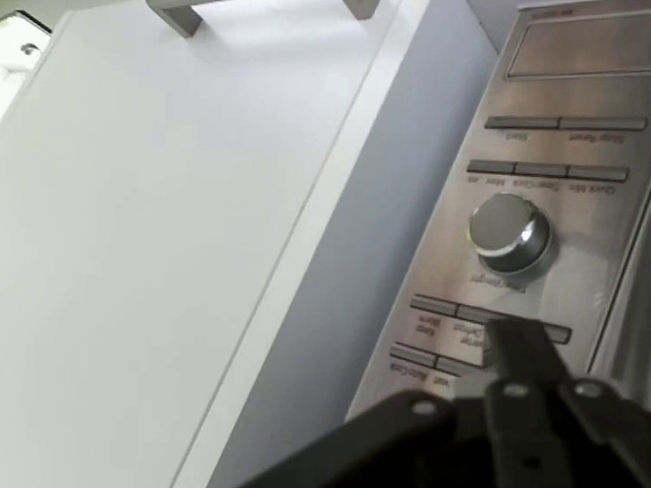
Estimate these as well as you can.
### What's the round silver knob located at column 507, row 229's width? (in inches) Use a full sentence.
The real-world width of the round silver knob located at column 507, row 229 is close to 1.2 inches.

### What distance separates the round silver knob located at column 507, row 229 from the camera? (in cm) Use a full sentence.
The round silver knob located at column 507, row 229 is at a depth of 23.1 centimetres.

